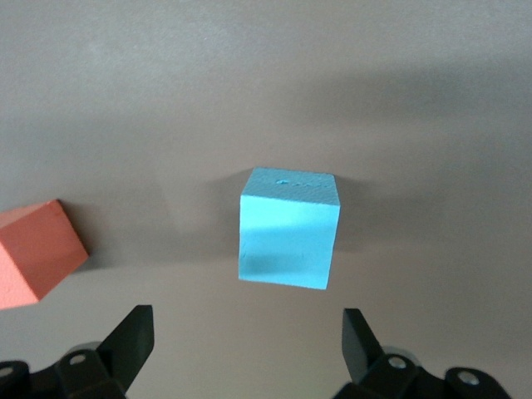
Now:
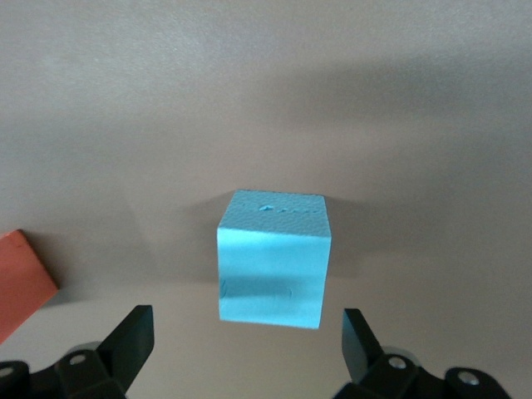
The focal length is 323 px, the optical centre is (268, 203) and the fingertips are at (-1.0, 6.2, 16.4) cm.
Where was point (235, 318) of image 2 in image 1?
[252, 278]
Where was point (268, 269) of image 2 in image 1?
[284, 233]
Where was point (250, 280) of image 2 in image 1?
[267, 242]
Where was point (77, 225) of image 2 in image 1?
[109, 196]
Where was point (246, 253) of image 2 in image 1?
[265, 218]
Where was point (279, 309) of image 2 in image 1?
[292, 270]
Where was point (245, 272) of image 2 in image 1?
[263, 235]
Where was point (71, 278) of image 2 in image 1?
[102, 246]
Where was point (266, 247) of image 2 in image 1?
[282, 213]
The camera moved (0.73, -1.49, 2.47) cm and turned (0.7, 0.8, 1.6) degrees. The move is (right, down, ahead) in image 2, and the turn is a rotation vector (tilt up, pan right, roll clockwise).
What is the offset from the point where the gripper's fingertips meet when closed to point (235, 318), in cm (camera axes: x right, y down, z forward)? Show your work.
Match in image 1: (252, 278)
Lens distortion: small
Corrected for the turn = (252, 278) rotated by (-0.7, -0.8, -1.6) degrees = (250, 283)
Disparity in y = 283 - 318 = -35 px
Pixels from centre = 283 - 203 = 80 px
Depth = (focal length · move down - pixels from centre · move ahead) / disparity = (323 · (-1.49) - 80 · 2.47) / (-35) = (-481.27 - 197.6) / (-35) = -678.87 / (-35) = 19.4 cm
Right of the camera = (x - centre x) · depth / focal length = (235 - 268) · 19.4 / 323 = -2.0 cm
Down from the camera = (y - centre y) · depth / focal length = (318 - 203) · 19.4 / 323 = 6.9 cm
From the fingertips = (right, down, depth) - fingertips = (-2.0, 6.9, 19.4) - (-1.0, 6.2, 16.4) = (-1.0, 0.7, 3.0) cm
Between the fingers? no
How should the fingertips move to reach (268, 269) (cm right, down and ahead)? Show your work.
Match in image 1: (284, 233)
Lens distortion: small
Corrected for the turn = (284, 233) rotated by (-0.7, -0.8, -1.6) degrees = (280, 237)
Disparity in y = 237 - 269 = -32 px
Pixels from centre = 237 - 203 = 34 px
Depth = (focal length · move down - pixels from centre · move ahead) / disparity = (323 · (-1.49) - 34 · 2.47) / (-32) = (-481.27 - 83.98) / (-32) = -565.25 / (-32) = 17.7 cm
Right of the camera = (x - centre x) · depth / focal length = (268 - 268) · 17.7 / 323 = 0.0 cm
Down from the camera = (y - centre y) · depth / focal length = (269 - 203) · 17.7 / 323 = 3.6 cm
From the fingertips = (right, down, depth) - fingertips = (0.0, 3.6, 17.7) - (-1.0, 6.2, 16.4) = (1.0, -2.6, 1.3) cm
Between the fingers? no
